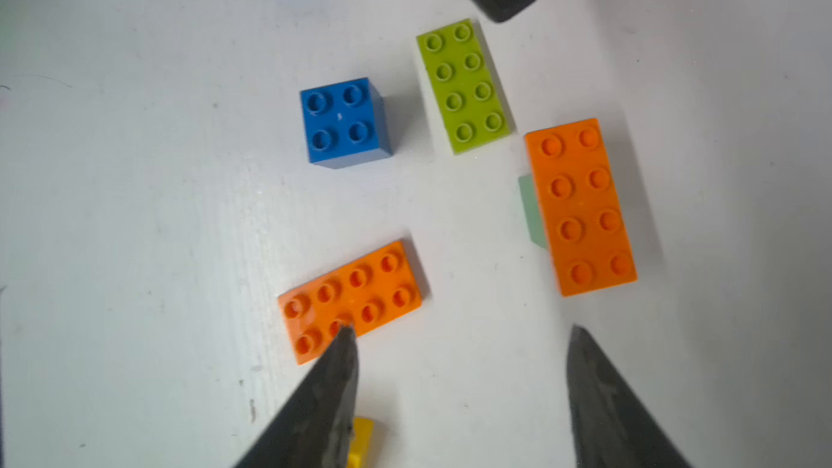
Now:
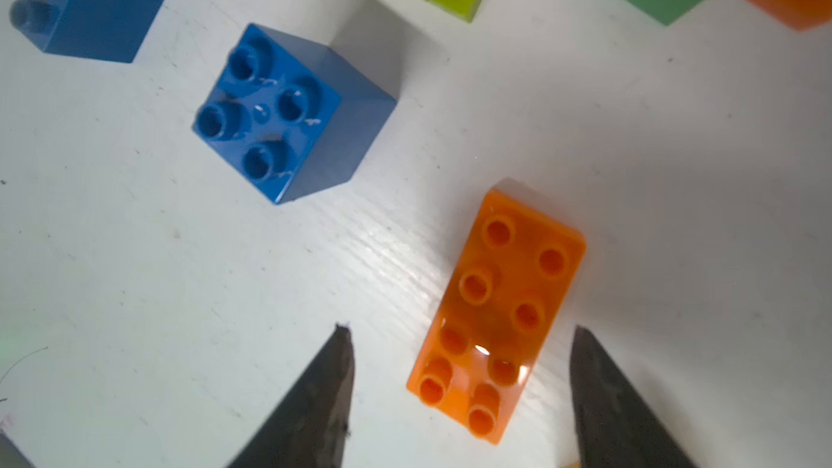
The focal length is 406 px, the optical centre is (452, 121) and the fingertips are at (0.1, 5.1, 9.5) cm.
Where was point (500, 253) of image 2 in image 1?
[380, 274]
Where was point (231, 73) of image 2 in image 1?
[342, 92]
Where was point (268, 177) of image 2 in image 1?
[320, 151]
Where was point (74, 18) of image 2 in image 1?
out of view
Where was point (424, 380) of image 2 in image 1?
[290, 301]
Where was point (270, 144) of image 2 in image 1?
[331, 135]
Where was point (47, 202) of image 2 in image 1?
[153, 13]
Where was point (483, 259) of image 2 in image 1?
[369, 268]
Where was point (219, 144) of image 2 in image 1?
[310, 115]
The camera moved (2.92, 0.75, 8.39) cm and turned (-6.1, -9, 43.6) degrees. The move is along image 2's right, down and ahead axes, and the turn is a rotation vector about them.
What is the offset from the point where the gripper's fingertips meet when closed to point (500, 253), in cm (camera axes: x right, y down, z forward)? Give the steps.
In image 1: (380, 274)
Lens distortion: small, but non-square pixels can throw off triangulation
Depth by eye ≈ 11.7 cm
Right of the camera ≈ 1.4 cm
Down from the camera ≈ 3.6 cm
From the fingertips = (right, down, depth) − fingertips = (1.4, 3.6, 11.7) − (0.1, 5.1, 9.5) = (1.3, -1.5, 2.2) cm
Between the fingers? no
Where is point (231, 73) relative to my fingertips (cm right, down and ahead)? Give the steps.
In image 1: (342, 92)
Lens distortion: small
Without the rotation = (342, 92) rotated by (6.1, 9, -43.6) degrees = (397, 113)
Parallax in x = 397 − 231 = 166 px
Pixels from centre = 397 − 452 = -55 px
Depth = (focal length × move right − pixels from centre × move ahead) ÷ parallax = (406 × 2.92 − (-55) × 8.39) ÷ 166 = (1185.52 − (-461.45)) ÷ 166 = 1646.97 ÷ 166 = 9.9 cm
Right of the camera = (x − centre x) × depth ÷ focal length = (231 − 452) × 9.9 ÷ 406 = -5.4 cm
Down from the camera = (y − centre y) × depth ÷ focal length = (73 − 121) × 9.9 ÷ 406 = -1.2 cm
From the fingertips = (right, down, depth) − fingertips = (-5.4, -1.2, 9.9) − (0.1, 5.1, 9.5) = (-5.5, -6.3, 0.4) cm
Between the fingers? no
